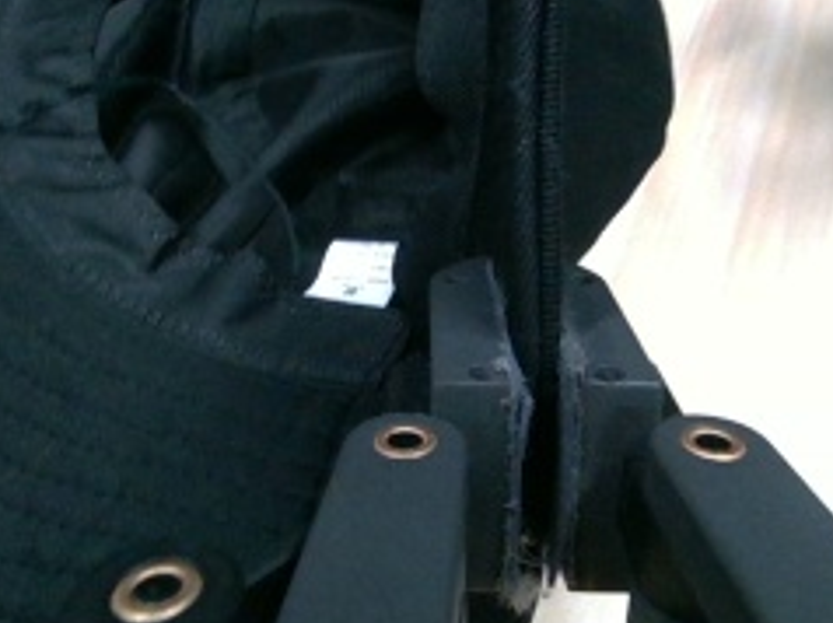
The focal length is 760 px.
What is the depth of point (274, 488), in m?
0.17
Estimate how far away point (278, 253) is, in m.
0.21
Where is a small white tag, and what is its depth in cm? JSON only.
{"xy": [348, 274], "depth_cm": 20.9}
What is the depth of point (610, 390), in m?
0.08
